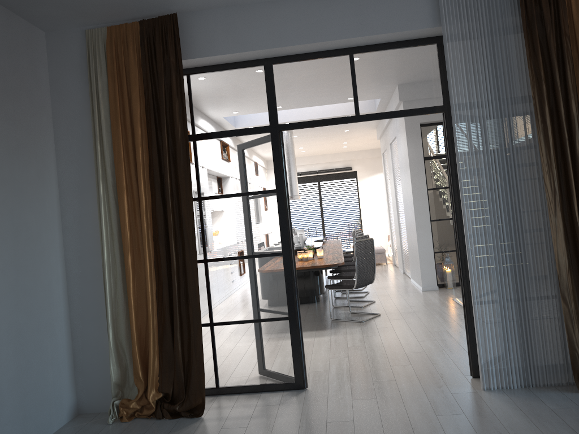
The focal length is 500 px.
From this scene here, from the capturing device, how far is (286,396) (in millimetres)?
3909

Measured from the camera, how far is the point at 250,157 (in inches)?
162

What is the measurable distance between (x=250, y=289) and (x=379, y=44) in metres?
2.23

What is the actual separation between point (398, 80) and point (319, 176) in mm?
12719

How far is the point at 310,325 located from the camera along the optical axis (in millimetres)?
6366

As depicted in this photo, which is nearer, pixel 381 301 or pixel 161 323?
pixel 161 323

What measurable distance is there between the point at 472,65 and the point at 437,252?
4.96 metres

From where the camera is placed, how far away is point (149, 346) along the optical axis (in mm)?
3751

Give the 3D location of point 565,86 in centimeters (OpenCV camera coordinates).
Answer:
(198, -84, 359)

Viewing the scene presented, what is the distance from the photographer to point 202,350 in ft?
12.0

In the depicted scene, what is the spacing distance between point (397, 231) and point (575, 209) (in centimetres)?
714

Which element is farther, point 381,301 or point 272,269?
point 381,301

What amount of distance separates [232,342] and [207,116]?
1.87m

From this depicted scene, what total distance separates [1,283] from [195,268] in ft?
4.13

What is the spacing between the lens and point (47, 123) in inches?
156

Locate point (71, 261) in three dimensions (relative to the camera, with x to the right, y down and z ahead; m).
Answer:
(-1.74, 0.46, 4.00)

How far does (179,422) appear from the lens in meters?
3.60

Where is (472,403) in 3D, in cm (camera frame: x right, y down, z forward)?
(125, 136, 343)

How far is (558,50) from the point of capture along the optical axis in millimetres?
3617

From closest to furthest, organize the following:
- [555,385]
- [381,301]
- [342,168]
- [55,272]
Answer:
[555,385], [55,272], [381,301], [342,168]

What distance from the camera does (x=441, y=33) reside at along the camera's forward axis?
3924 mm

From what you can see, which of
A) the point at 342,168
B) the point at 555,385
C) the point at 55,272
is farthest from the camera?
the point at 342,168

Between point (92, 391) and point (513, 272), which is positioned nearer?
point (513, 272)
